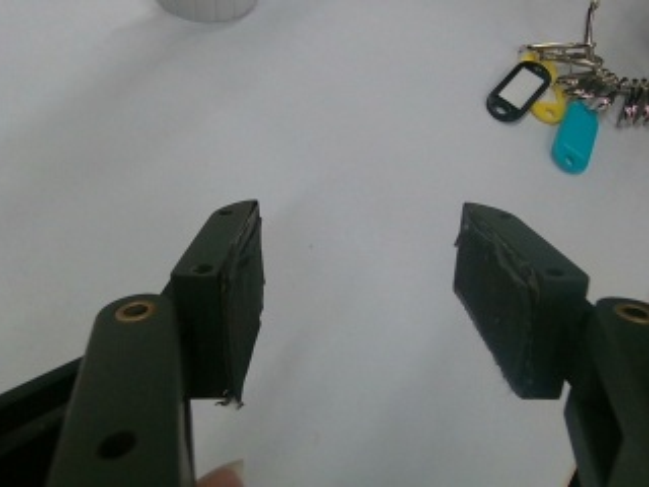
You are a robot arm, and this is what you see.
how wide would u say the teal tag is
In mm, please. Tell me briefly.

roughly 20 mm

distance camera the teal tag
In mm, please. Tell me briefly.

239 mm, roughly.

